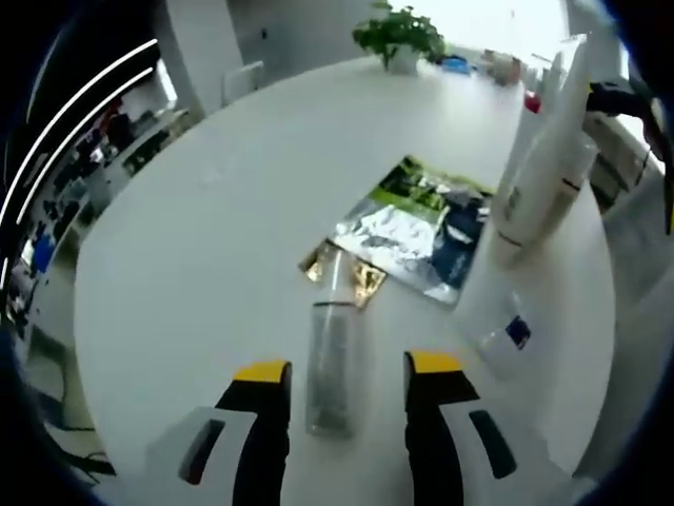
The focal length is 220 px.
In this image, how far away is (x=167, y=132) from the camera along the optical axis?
1978 mm

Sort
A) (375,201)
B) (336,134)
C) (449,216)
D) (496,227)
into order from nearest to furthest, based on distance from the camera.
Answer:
(496,227), (449,216), (375,201), (336,134)

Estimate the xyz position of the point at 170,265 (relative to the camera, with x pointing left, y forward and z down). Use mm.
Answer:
(212, 216, 16)

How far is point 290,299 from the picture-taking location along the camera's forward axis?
17.2 cm

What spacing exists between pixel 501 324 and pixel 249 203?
28.5cm

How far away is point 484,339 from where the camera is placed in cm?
12.8

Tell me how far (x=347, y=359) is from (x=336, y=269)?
0.06 metres

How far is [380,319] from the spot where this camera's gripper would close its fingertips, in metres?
0.04

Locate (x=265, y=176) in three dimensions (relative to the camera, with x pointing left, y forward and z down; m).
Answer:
(0.104, 0.282, -0.103)

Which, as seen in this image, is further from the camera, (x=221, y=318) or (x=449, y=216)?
(x=449, y=216)

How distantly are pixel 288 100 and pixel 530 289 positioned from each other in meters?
0.69

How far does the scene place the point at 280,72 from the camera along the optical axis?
2257 millimetres

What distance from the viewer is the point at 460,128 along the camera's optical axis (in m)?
0.31

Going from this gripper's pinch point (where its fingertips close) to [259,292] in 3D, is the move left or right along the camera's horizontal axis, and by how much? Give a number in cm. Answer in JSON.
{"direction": "left", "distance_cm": 6.7}

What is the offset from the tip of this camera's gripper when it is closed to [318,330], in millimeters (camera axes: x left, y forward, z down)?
(11, 0, -5)

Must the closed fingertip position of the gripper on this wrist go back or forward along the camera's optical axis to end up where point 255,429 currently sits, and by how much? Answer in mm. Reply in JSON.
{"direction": "back", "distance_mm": 74}

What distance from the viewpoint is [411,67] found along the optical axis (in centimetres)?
64.1

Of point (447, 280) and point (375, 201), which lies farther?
point (375, 201)

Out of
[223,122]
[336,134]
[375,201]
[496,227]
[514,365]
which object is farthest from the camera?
[223,122]

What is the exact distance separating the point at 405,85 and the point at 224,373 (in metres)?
0.74

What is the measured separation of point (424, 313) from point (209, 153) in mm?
503

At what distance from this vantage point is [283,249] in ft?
0.66

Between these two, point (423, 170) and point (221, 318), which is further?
point (423, 170)

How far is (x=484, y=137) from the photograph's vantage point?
0.29 metres

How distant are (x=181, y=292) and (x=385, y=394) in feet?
0.71

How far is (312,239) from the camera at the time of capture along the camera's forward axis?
204mm

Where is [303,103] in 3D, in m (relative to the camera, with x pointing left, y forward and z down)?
(0.097, 0.472, -0.375)
